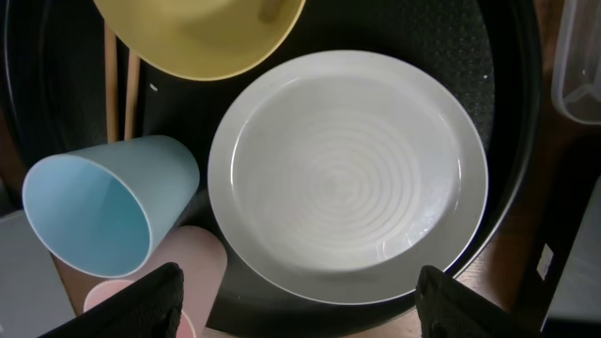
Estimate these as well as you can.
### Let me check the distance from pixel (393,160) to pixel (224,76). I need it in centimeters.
12.4 cm

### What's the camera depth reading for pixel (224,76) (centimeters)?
16.3 cm

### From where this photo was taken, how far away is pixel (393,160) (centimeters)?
21.1 cm

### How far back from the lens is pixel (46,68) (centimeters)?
22.9 cm

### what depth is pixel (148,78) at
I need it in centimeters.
22.0 cm

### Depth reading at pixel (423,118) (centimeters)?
19.7 cm

